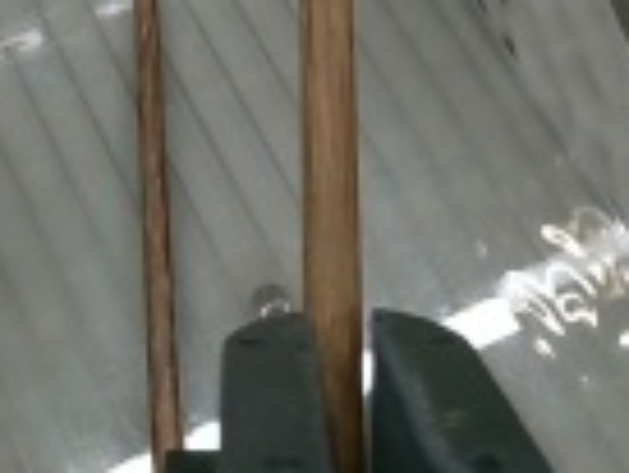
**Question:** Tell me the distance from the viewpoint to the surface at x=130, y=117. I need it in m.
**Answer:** 0.217 m.

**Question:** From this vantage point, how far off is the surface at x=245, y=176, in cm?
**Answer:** 21.3 cm.

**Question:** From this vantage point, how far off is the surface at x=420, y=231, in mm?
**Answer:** 210 mm.

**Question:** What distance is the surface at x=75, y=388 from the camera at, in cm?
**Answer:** 19.1 cm.

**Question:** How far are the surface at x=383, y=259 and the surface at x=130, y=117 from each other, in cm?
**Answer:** 6.3 cm.

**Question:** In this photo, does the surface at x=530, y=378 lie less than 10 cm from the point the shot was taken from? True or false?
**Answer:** False.

